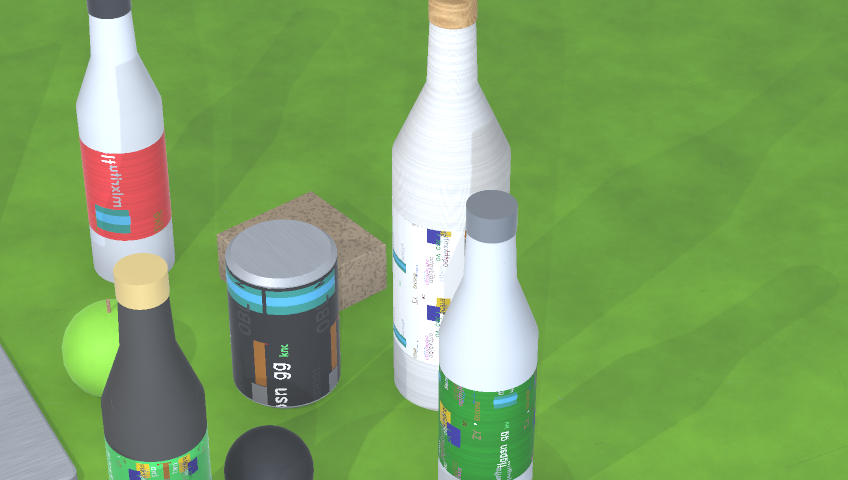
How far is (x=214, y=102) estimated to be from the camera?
1.73m

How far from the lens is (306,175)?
164.7 cm

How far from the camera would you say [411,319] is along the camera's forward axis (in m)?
1.38

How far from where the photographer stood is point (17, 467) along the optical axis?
1.35 metres

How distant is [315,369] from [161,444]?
8.71 inches

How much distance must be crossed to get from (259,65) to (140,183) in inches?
12.71

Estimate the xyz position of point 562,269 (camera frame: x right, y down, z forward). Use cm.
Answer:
(10.2, 2.2, 154.8)

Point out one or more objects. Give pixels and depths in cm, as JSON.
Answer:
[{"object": "bottle", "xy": [152, 385], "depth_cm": 118.5}]

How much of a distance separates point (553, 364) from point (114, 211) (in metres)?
0.33

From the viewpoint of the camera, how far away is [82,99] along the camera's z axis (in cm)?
145.8

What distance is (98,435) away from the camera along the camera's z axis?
139.8cm

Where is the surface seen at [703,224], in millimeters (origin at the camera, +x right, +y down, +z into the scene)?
(212, -12, 1594)

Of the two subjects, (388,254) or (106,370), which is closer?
(106,370)

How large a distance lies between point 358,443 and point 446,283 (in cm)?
12.7

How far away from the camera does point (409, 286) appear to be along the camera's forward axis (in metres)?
1.37

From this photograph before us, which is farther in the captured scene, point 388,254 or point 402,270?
point 388,254

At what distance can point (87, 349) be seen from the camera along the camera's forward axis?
1389 mm

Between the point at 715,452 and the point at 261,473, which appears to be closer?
the point at 261,473
